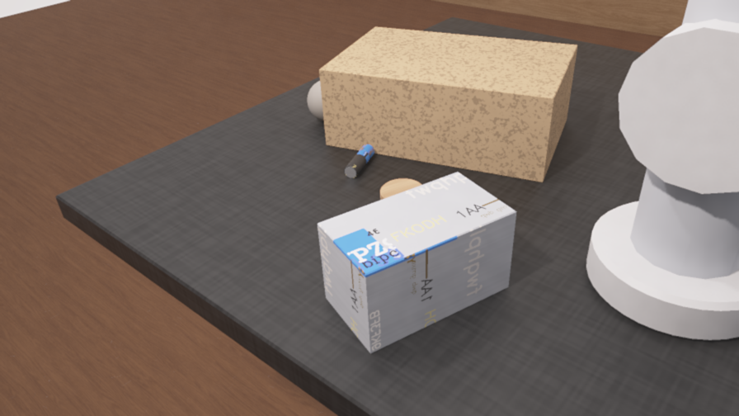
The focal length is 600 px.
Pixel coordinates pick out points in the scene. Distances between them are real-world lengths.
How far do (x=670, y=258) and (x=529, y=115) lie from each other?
198 mm

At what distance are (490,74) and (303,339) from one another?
326 millimetres

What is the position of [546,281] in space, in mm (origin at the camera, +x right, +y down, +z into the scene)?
(140, 58, 476)

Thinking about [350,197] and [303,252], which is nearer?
[303,252]

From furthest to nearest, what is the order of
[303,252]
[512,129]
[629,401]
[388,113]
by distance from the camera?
[388,113], [512,129], [303,252], [629,401]

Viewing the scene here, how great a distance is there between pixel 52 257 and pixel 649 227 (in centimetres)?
193.5

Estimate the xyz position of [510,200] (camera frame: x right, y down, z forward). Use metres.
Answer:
(0.135, -0.007, 0.574)

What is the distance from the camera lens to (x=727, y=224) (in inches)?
15.47

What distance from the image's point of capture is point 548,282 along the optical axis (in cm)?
47.5

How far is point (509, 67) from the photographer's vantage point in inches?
24.13

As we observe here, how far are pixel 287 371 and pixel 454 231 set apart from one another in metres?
0.157

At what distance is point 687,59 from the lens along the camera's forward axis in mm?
342

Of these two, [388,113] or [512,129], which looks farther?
[388,113]

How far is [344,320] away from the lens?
449 mm

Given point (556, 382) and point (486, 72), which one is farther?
point (486, 72)

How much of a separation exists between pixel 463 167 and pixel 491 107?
0.245ft

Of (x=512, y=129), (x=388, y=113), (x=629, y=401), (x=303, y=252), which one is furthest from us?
(x=388, y=113)

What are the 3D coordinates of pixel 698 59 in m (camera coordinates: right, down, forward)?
(0.184, -0.083, 0.338)

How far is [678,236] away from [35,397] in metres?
1.531

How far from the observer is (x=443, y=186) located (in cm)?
46.4

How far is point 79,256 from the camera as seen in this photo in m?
1.926

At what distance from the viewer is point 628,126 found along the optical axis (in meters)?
0.384

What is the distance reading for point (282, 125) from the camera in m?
0.731
